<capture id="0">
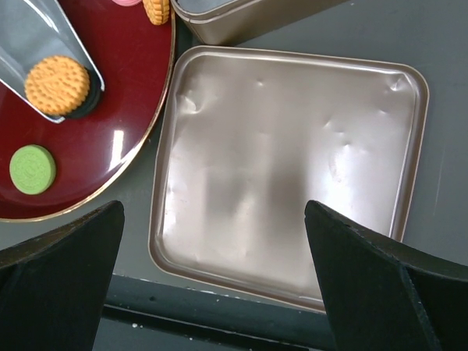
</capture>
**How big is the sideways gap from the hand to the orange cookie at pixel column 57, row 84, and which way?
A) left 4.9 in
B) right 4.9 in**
A

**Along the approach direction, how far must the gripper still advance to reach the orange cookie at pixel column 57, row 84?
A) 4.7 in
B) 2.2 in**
A

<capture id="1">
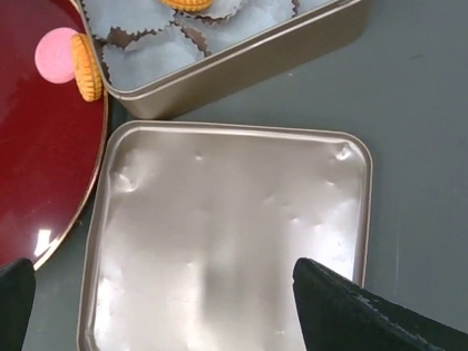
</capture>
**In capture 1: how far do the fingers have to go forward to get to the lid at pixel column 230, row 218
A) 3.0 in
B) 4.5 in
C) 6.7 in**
B

